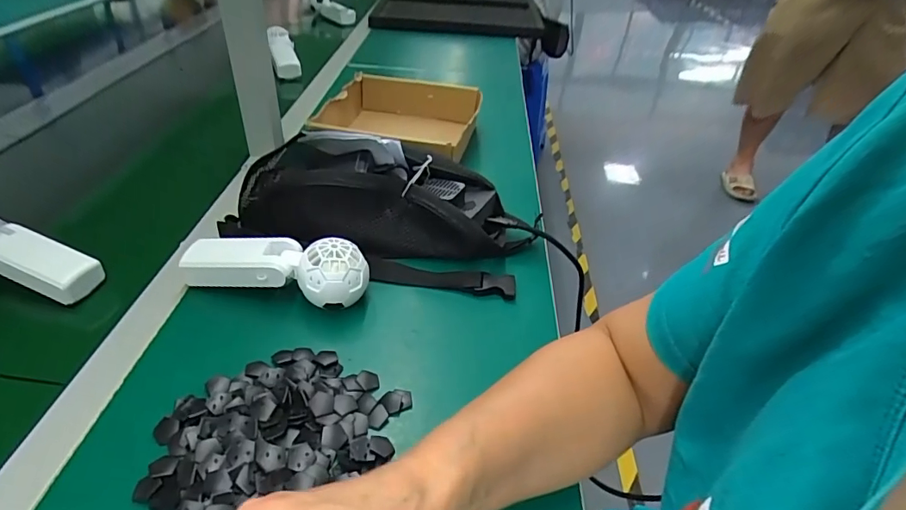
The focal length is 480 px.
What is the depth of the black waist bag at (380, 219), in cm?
48.7
